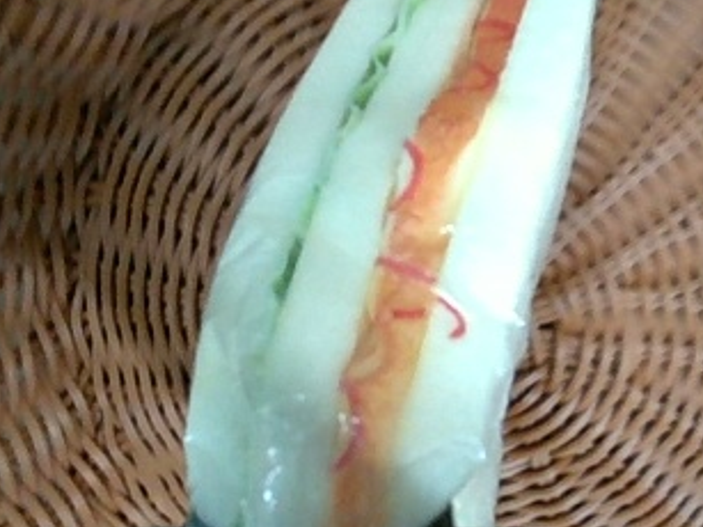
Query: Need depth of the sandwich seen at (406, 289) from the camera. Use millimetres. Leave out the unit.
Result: 133
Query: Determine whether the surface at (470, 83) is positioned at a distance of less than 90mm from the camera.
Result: no
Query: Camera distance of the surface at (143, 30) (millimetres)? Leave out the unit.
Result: 223
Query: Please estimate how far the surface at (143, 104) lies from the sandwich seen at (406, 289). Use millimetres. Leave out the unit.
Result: 125
